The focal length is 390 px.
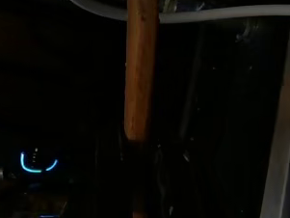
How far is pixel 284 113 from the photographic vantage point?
386 millimetres

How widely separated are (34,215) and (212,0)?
0.294m

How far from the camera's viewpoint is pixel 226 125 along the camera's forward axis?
18.19 inches

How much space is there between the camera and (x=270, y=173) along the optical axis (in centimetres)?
38.1

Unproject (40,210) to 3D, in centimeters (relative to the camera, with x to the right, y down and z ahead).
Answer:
(-11.1, 10.8, 40.0)

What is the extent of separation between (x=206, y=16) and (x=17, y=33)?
0.792ft

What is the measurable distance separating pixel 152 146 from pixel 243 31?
1.299 feet

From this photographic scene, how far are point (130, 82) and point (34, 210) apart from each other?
13.96 inches

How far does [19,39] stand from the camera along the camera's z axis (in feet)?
1.552

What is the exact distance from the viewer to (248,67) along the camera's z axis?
45.2cm

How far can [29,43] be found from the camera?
1.553 ft

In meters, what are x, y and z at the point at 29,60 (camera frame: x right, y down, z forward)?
(-0.149, -0.062, 0.471)

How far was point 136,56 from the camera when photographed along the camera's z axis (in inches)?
3.10

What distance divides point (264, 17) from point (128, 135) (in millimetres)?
376

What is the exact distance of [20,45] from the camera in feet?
1.549

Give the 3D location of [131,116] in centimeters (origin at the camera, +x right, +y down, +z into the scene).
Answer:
(-0.3, 0.2, 8.7)

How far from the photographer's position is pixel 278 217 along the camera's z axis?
362 millimetres

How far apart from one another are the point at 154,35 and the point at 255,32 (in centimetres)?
39.3
